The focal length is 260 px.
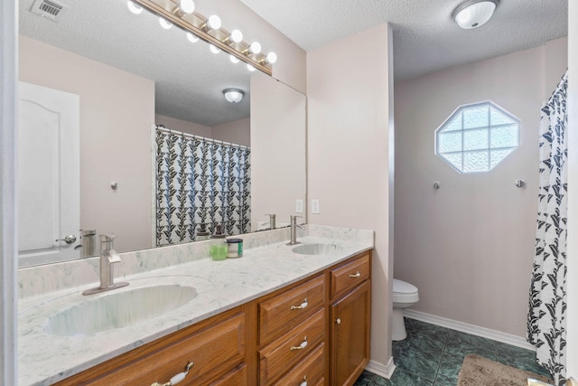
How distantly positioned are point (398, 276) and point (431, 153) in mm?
1274

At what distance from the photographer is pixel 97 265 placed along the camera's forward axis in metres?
1.07

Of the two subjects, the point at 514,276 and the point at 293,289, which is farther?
the point at 514,276

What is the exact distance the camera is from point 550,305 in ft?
5.82

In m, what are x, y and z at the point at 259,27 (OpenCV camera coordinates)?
(-0.20, -1.14, 1.81)

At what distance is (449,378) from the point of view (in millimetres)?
1749

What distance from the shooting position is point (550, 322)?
177 cm

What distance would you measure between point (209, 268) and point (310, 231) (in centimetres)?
106

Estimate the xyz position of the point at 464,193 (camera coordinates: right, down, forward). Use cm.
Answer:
(158, 1, 237)

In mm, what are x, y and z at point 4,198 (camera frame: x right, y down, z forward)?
(-317, 6, 294)

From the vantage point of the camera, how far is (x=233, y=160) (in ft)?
5.60

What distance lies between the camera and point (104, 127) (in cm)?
113

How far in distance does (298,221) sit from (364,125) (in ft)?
2.93

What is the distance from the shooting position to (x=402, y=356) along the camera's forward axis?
199cm

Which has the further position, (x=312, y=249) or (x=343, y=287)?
(x=312, y=249)

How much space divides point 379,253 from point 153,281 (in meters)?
1.43

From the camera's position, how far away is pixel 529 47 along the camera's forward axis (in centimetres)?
208

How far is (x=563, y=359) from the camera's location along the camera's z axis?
1.56 meters

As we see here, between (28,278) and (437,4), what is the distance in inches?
96.8

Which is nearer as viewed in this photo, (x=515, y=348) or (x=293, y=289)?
(x=293, y=289)

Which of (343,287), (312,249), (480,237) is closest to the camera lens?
(343,287)

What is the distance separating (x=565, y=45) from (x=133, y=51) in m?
2.91

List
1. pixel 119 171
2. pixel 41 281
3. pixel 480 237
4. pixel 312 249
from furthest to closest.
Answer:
pixel 480 237
pixel 312 249
pixel 119 171
pixel 41 281
